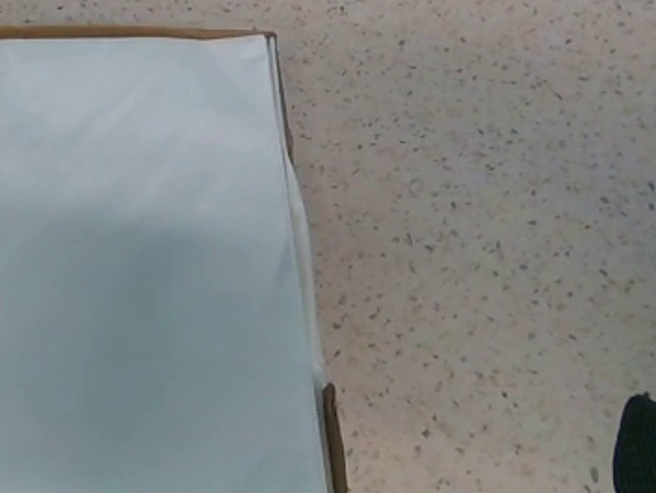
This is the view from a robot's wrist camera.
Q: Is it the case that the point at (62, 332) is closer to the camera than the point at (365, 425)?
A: yes
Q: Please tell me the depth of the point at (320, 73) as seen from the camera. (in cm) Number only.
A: 35.6
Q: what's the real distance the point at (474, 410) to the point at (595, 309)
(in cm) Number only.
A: 7.3
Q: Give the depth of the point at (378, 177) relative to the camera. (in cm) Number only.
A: 33.4
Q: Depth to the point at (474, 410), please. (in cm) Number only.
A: 29.3
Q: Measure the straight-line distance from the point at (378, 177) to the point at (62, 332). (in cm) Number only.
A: 16.5
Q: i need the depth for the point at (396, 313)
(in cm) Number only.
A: 30.6
